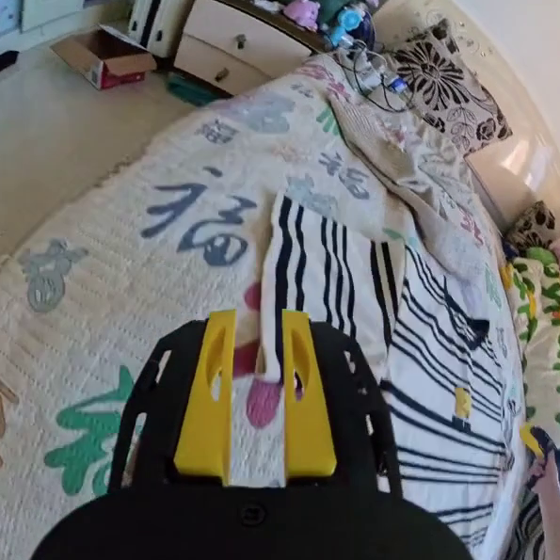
[request] Find the distance between pixel 192,220 and the camera. Measure in millimetres.
[reply] Its depth is about 244 mm.
[request] How far back from the lens is pixel 281,168 in millimetres?
[reply] That's 344 mm.
[request] If I'm looking through this camera, how far away is pixel 81,376 in millimetres?
[reply] The depth is 145 mm.
[request] Which is the closer of the two, pixel 340,351 or pixel 168,209?
[reply] It's pixel 340,351.
[request] More than 300 mm between the camera and the bedspread located at 87,298?
[reply] No
